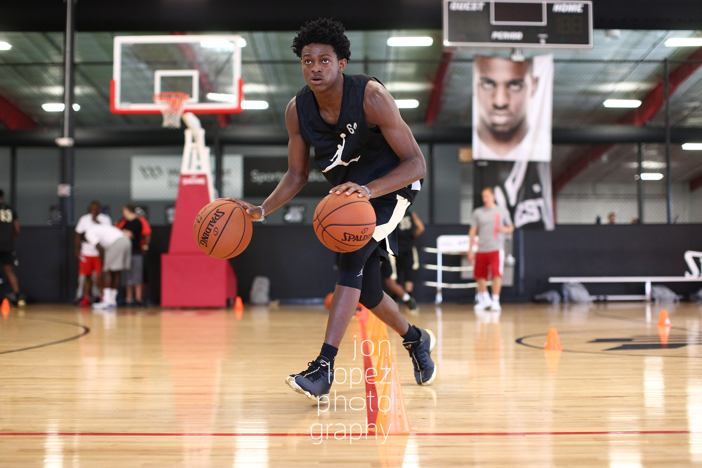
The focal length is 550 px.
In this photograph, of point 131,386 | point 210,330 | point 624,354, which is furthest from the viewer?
point 210,330

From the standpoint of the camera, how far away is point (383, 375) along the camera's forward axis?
2701 mm

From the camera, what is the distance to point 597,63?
13.0m

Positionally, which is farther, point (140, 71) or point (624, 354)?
point (140, 71)

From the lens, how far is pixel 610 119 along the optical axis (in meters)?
16.3

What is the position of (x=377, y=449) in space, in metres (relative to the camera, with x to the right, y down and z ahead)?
(0.08, 0.64, 1.64)

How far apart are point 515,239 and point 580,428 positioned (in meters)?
7.45

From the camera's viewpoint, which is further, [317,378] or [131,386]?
[131,386]

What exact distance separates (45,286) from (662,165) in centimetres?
1715

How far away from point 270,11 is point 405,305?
493cm

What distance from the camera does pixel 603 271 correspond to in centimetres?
905

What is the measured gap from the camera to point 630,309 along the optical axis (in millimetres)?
7488

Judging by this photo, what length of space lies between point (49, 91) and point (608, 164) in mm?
16706

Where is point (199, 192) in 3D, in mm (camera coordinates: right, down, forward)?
(-2237, -607, 8078)

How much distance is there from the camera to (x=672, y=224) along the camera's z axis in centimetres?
911

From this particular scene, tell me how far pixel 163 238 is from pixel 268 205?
23.2 feet

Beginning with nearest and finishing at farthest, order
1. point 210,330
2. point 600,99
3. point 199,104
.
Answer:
1. point 210,330
2. point 199,104
3. point 600,99

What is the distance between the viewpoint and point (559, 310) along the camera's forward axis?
7.41m

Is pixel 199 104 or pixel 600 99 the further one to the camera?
pixel 600 99

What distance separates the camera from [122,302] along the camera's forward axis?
8.72m

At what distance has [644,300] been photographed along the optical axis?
29.5 ft

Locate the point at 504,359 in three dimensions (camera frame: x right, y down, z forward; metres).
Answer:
(0.95, 0.78, 3.39)

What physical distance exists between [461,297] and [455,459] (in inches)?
297
